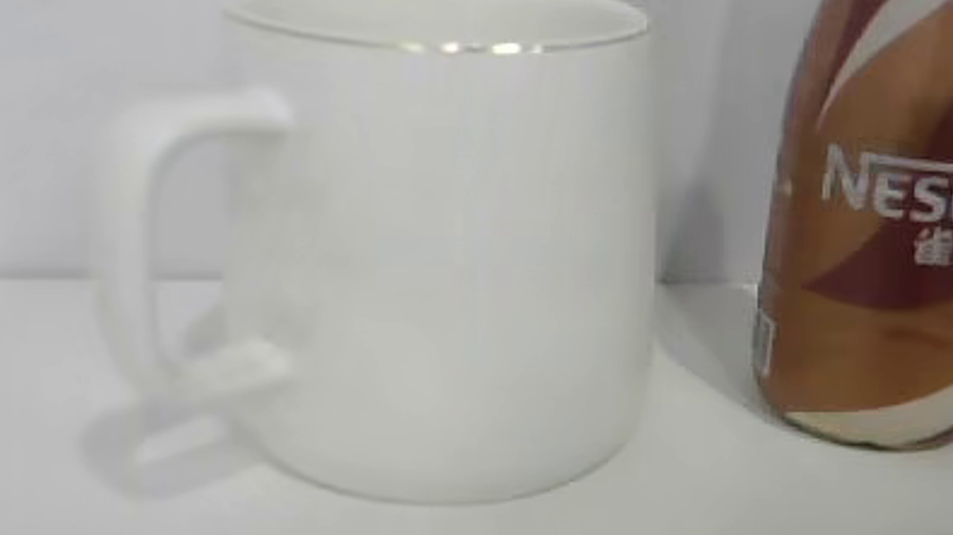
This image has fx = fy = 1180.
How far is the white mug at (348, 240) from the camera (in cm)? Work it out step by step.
True size: about 10.6 cm
Opposite edges: (97, 240), (655, 240)
Size in the image = 655 - 97 = 558 px
Depth = focal length * true size / size in the image = 1180 * 10.6 / 558 = 22.4 cm
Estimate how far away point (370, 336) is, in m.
0.214
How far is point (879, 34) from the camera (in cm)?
23.3
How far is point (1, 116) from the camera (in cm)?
30.6
